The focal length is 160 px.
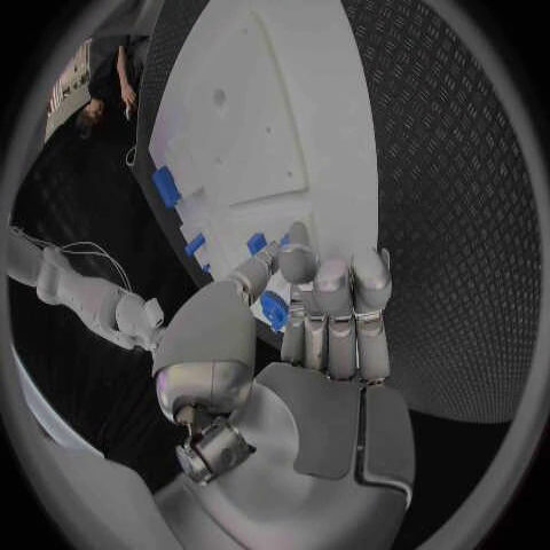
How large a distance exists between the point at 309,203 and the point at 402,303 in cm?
11.7

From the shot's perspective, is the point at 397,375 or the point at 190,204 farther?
the point at 190,204

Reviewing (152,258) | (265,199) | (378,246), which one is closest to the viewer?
(378,246)

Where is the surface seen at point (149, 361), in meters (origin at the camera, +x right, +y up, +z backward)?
(-1.119, -0.613, -1.000)

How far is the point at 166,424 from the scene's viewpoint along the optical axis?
0.712 metres

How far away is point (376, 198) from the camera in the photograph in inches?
3.48

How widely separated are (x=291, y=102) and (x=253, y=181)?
0.064 meters

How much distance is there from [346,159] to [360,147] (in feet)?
0.039

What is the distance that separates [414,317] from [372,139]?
0.139m

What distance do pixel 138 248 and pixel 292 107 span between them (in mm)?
800

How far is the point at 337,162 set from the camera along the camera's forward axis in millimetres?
90

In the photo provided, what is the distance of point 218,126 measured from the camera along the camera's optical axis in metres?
0.114

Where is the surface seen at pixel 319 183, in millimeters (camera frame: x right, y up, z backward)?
(32, 55, -107)

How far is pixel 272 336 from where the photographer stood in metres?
0.397

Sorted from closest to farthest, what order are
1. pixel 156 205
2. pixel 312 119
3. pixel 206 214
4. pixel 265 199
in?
1. pixel 312 119
2. pixel 265 199
3. pixel 206 214
4. pixel 156 205

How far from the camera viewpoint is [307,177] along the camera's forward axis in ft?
0.350

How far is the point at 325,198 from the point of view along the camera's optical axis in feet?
0.362

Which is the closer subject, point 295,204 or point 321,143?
point 321,143

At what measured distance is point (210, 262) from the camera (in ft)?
1.033

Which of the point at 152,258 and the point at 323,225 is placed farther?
the point at 152,258

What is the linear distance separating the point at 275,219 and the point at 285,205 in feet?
0.048

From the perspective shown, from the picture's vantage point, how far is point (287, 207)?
0.441 feet

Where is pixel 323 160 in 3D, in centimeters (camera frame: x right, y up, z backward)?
(3.3, 6.4, -9.5)
